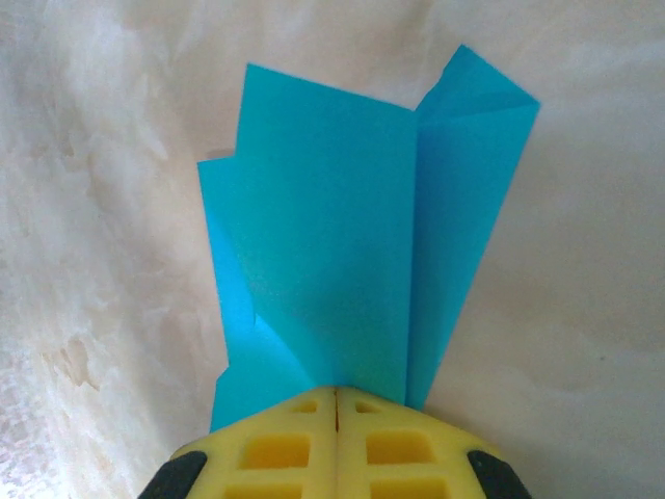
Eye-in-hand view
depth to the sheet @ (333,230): 8 centimetres
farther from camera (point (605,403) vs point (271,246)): point (271,246)
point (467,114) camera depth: 6 centimetres
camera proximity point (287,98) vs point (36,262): point (287,98)
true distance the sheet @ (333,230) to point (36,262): 21 centimetres
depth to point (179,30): 11 centimetres
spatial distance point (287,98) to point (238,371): 7 centimetres
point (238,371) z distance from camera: 11 centimetres
